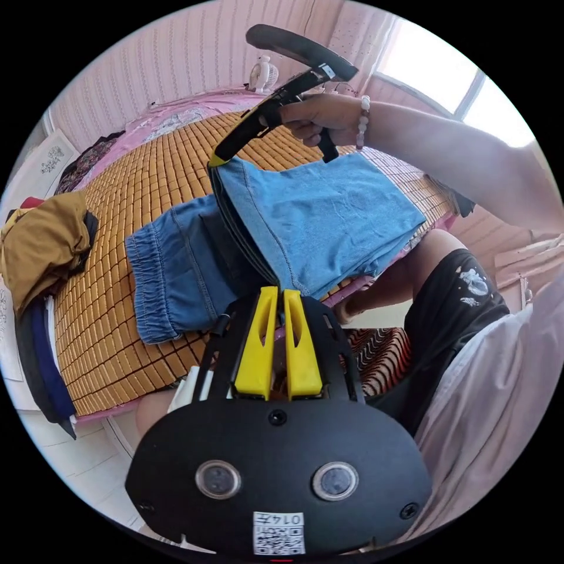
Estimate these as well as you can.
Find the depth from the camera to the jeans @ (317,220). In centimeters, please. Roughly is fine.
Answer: 26
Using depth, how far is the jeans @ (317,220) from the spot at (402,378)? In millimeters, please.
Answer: 309
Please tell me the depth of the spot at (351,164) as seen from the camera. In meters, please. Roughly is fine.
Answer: 0.34
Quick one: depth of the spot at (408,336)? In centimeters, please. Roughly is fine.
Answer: 26
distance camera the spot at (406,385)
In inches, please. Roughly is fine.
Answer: 6
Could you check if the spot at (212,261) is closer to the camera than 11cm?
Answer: no
